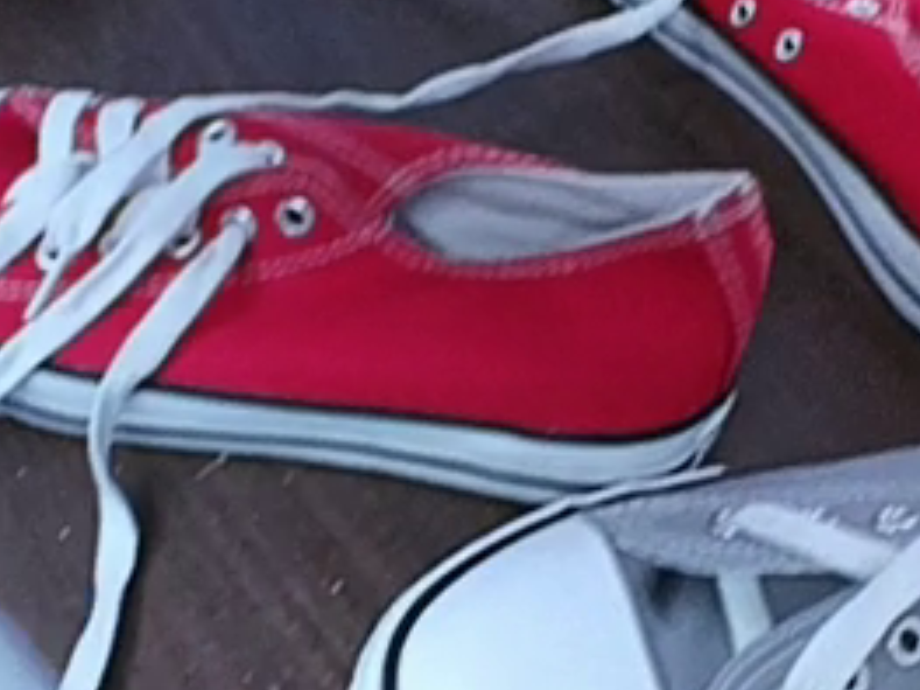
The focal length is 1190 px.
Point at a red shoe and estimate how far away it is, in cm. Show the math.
Position in the image: (407, 302)
Opposite edges: (266, 454), (313, 118)
Size in the image = sqrt((313 - 266)**2 + (454 - 118)**2) = 339 px
Physical size ~ 8.1 cm
Distance from the camera = focal length * physical size / size in the image = 1190 * 8.1 / 339 = 28.4 cm
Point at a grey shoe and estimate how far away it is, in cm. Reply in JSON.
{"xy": [669, 688], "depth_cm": 21.1}
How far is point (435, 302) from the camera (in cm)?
26.4
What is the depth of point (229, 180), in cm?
27.3
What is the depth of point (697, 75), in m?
0.365
